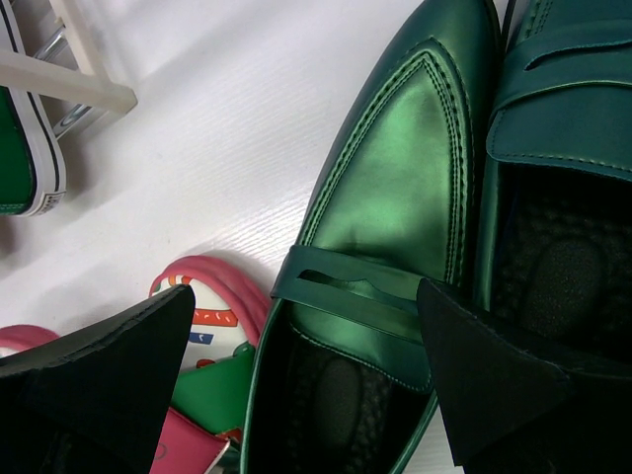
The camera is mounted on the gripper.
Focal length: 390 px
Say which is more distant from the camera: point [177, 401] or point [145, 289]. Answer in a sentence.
Point [145, 289] is the more distant one.
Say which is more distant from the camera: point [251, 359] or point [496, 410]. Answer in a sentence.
Point [251, 359] is the more distant one.
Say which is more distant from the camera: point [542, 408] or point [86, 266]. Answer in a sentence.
Point [86, 266] is the more distant one.
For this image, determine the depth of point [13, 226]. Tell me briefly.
About 376 mm from the camera.
